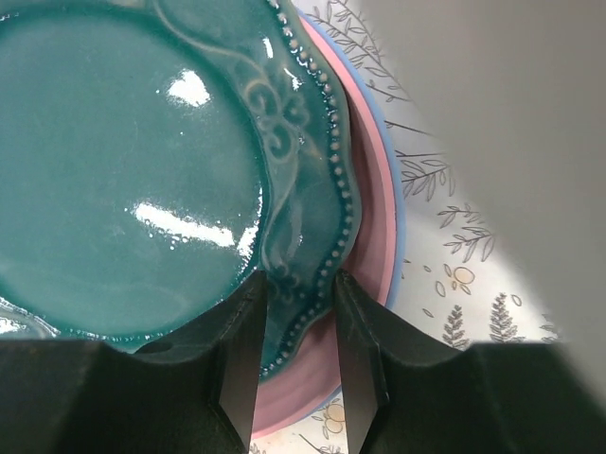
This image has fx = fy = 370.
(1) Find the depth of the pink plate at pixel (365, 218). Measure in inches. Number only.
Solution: 5.5
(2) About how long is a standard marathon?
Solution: A standard marathon is about 42.2 kilometres, or 26.2 miles, long.
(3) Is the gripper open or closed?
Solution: Slightly open
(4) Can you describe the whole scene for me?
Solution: A shiny teal plate with a wavy, beaded rim sits on top of a pink plate, and a light blue edge shows beneath them. The stack rests on a white surface printed with grey leaves and small tan flowers. Two dark gripper fingers reach in from the bottom, and a blurry grey shape fills the upper right.
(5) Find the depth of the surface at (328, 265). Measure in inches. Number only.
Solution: 5.5
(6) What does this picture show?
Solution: It shows a close-up of a dark gripper at the edge of a stack of plates, with a glossy teal plate on top, on a pale surface with a leafy print.
